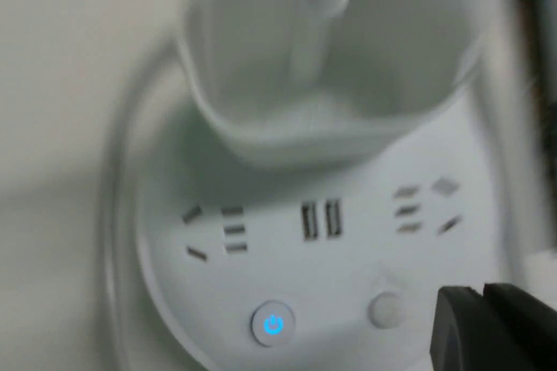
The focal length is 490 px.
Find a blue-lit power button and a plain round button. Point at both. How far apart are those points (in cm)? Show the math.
Blue-lit power button: pixel (272, 324), depth ≈ 18.1 cm
Plain round button: pixel (385, 310), depth ≈ 18.6 cm
Offset across the image ≈ 4.3 cm
Depth offset = 18.6 - 18.1 = 0.5 cm
Straight-line distance = √(offset across the image² + depth offset²) = √(4.3² + 0.5²) = 4.3 cm
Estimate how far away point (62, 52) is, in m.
0.215
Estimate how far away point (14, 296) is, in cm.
21.3
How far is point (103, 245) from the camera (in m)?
0.215
